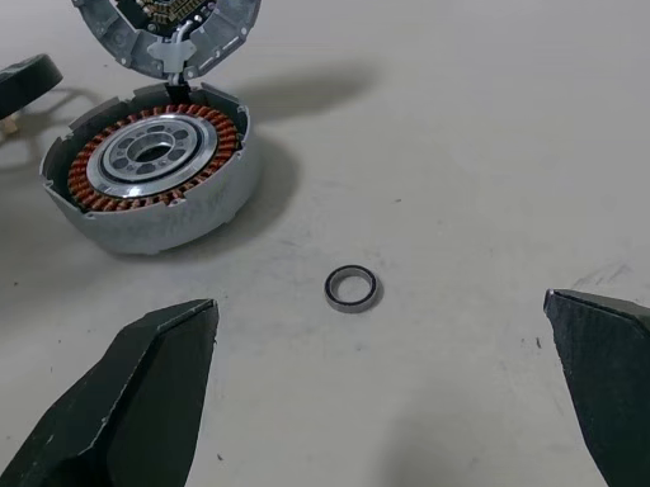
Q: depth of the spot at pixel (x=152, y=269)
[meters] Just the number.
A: 0.209
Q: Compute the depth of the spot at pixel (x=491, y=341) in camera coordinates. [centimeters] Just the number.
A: 16.7
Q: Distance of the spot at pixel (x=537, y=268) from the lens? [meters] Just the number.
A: 0.184
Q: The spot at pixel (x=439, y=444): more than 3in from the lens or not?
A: yes
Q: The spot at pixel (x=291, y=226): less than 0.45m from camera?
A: yes
